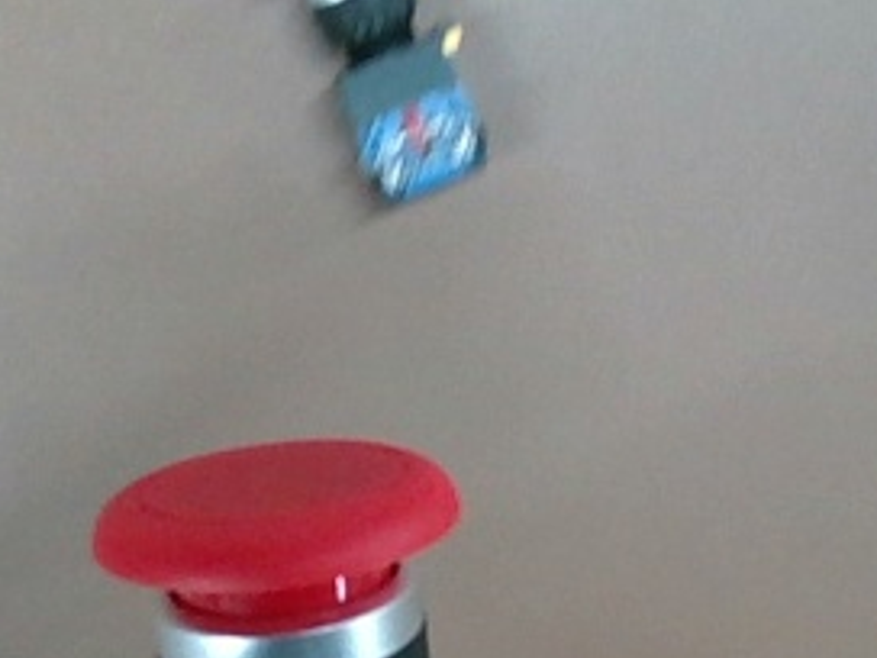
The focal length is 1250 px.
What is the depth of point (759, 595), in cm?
43.3
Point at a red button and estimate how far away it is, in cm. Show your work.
Location: (269, 540)
Edge pixels: (106, 564), (459, 509)
Size in the image = √((459 − 106)² + (564 − 509)²) = 357 px
Actual size ≈ 4.0 cm
Depth = focal length × actual size / size in the image = 1250 × 4.0 / 357 = 14.0 cm
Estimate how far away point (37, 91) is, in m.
0.376
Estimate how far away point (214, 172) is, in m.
0.384
